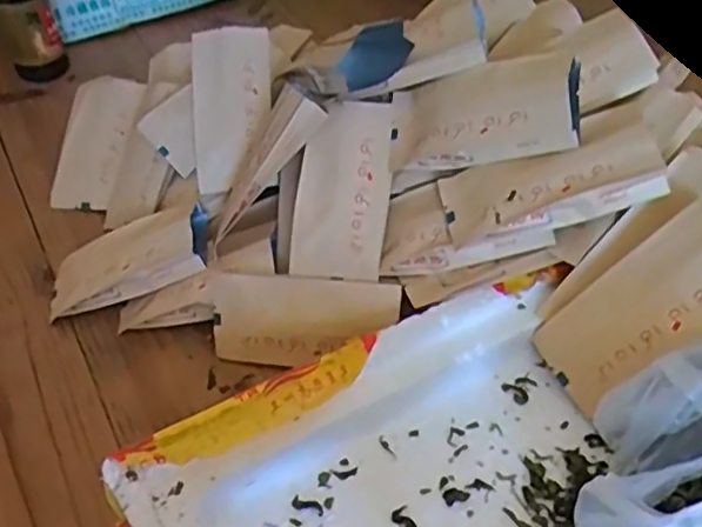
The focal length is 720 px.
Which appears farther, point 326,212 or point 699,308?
point 326,212

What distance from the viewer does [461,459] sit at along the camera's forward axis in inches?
13.84

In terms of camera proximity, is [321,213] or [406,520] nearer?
[406,520]

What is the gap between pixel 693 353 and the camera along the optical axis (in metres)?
0.32

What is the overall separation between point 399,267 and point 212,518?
6.42 inches

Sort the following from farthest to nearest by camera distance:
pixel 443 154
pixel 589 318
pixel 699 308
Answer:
1. pixel 443 154
2. pixel 589 318
3. pixel 699 308

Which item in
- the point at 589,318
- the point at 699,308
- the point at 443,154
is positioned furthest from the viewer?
the point at 443,154

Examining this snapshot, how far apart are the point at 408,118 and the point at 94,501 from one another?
0.27 m

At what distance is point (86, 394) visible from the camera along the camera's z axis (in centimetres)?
41.0

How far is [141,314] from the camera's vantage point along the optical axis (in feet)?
1.45

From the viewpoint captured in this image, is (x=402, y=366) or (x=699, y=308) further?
(x=402, y=366)

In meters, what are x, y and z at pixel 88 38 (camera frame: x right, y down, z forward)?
(-0.265, -0.227, 0.727)

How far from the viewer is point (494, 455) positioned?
0.35 metres

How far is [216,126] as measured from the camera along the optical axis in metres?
0.48

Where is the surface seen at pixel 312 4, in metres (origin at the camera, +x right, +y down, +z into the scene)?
(-0.040, -0.270, 0.749)

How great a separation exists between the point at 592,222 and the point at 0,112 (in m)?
0.51

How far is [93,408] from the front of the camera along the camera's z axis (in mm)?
404

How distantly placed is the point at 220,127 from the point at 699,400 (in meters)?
0.33

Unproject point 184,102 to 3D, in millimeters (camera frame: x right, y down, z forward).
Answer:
(-114, -109, 490)

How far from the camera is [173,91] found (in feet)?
1.66

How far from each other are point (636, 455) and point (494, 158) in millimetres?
168

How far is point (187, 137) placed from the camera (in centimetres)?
48.7

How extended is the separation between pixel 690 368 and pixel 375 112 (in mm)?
225
